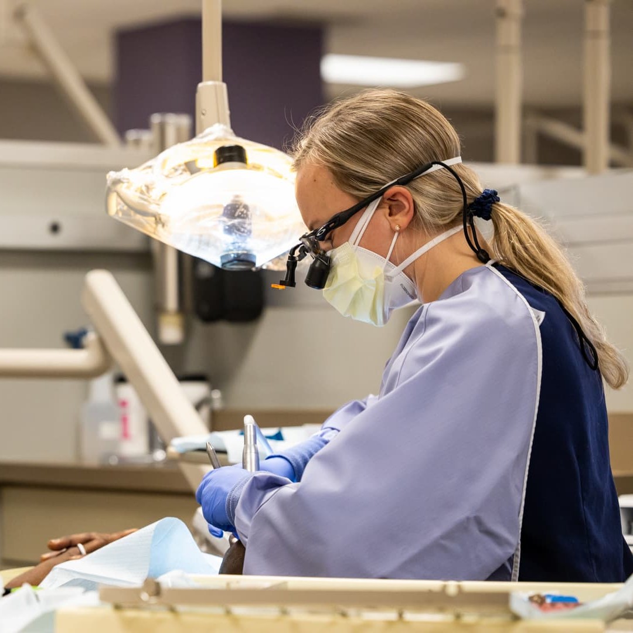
The depth of the plastic bottle at (x=99, y=422) is 3.28 metres.
The depth of the face mask at (x=371, y=276) is 1.75 metres.
The depth of the dental handpiece at (x=250, y=445) is 1.76 metres.
The depth of the blonde woman is 1.54 metres.
The depth of the purple nitrile glove at (x=221, y=496) is 1.64 metres.
The depth of point (x=91, y=412) is 3.29 metres.
